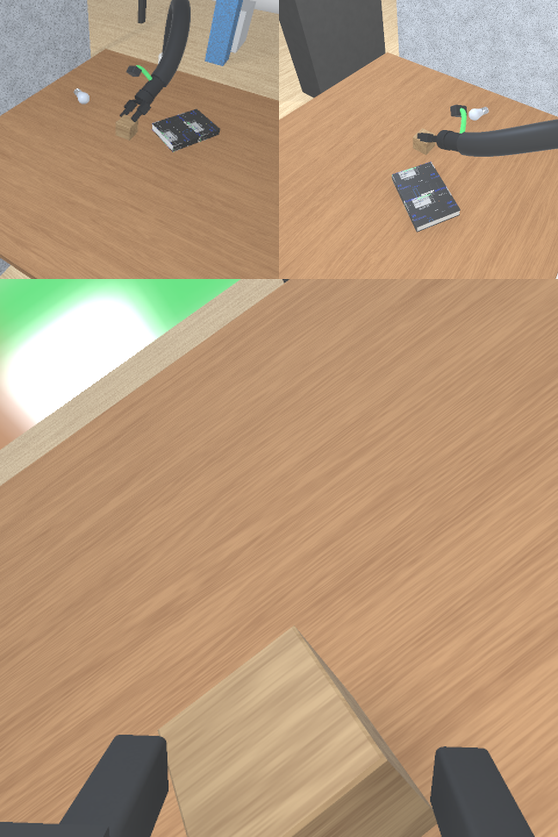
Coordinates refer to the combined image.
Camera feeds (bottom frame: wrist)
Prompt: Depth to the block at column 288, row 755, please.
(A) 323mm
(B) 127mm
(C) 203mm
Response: B

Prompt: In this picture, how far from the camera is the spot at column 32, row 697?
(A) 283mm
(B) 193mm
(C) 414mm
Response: A

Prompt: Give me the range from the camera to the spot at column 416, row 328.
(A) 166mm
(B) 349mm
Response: B

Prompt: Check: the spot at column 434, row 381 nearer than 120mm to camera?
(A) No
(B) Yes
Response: A

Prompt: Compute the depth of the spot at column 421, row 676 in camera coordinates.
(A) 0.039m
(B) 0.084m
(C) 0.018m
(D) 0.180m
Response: D

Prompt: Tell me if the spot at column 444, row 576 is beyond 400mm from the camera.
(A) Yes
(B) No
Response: B

